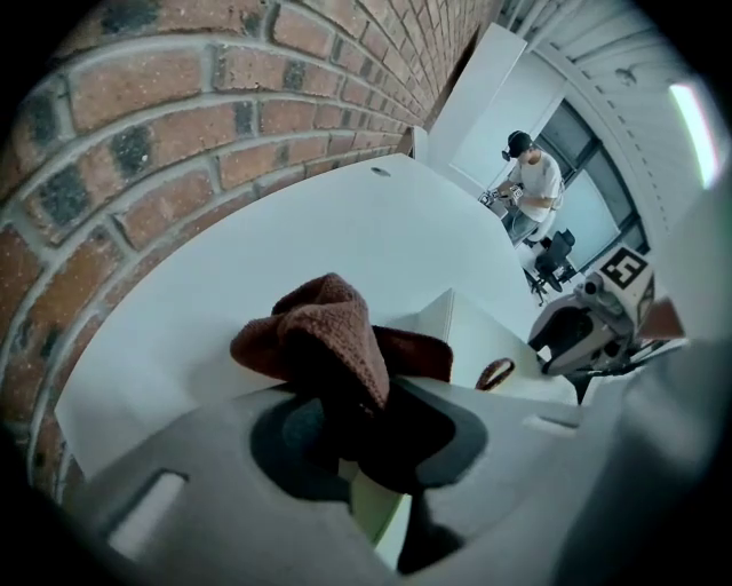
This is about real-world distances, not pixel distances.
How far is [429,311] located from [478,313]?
4.8 centimetres

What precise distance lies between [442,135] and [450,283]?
134.0 cm

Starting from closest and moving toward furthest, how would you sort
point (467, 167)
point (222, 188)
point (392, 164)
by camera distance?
1. point (222, 188)
2. point (392, 164)
3. point (467, 167)

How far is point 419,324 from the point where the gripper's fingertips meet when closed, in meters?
0.087

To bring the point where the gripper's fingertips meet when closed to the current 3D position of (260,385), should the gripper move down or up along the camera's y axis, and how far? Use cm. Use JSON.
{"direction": "down", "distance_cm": 2.1}

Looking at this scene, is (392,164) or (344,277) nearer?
(344,277)

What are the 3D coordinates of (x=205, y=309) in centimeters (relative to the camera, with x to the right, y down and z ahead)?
(-14.3, 1.9, 12.1)

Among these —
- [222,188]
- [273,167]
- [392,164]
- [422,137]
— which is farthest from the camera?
[422,137]

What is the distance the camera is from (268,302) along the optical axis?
0.148 metres

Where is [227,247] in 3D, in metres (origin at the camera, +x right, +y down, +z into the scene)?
(-0.154, -0.045, 0.159)

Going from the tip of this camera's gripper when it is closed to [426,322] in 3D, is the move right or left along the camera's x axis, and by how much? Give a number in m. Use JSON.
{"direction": "right", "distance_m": 0.052}

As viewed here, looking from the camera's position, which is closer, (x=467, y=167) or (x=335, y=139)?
(x=335, y=139)

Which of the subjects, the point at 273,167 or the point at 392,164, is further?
the point at 392,164

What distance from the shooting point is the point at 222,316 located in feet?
0.411

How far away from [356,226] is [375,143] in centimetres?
47.0

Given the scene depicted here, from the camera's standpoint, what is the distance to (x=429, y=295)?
0.743ft

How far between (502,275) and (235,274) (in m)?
0.512

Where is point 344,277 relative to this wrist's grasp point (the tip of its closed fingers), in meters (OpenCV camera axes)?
(-0.031, -0.066, 0.083)

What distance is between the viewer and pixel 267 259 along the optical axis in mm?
171

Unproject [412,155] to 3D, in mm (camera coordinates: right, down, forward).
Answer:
(242, -690, 748)

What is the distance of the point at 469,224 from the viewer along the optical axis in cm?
45.0

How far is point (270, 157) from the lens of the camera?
19.5cm

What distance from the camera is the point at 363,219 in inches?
10.61

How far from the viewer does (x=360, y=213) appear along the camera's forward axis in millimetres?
277

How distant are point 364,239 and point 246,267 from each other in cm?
15.5

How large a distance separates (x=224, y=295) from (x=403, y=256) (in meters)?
0.226

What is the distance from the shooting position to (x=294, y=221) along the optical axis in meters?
0.215
